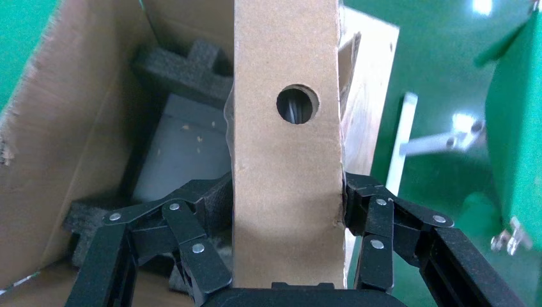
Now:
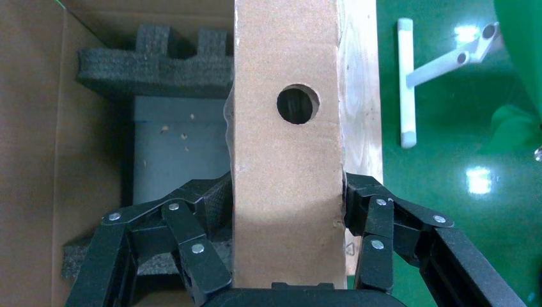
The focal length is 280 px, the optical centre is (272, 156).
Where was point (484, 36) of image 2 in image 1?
[472, 129]
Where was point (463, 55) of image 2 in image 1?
[452, 139]
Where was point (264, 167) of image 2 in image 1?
moved
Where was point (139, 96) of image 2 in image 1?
[173, 94]
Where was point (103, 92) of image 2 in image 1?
[146, 82]
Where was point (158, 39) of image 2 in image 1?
[207, 54]
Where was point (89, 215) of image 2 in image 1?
[98, 182]
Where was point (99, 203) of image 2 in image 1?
[109, 174]
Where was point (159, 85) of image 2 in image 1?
[196, 91]
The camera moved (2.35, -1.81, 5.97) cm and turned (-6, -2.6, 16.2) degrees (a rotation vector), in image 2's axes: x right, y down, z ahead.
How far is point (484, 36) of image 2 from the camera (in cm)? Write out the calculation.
Match in image 1: (472, 129)
Lens distortion: small
Without the rotation = (472, 129) rotated by (6, 2.6, -16.2) degrees = (477, 37)
Disparity in x = 477 - 484 = -7 px, too small to triangulate
Depth by eye: about 72.8 cm
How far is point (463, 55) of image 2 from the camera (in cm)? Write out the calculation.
Match in image 1: (452, 139)
Lens distortion: small
Without the rotation = (452, 139) rotated by (6, 2.6, -16.2) degrees = (458, 54)
Disparity in x = 458 - 463 = -5 px, too small to triangulate
Depth by eye: about 74.8 cm
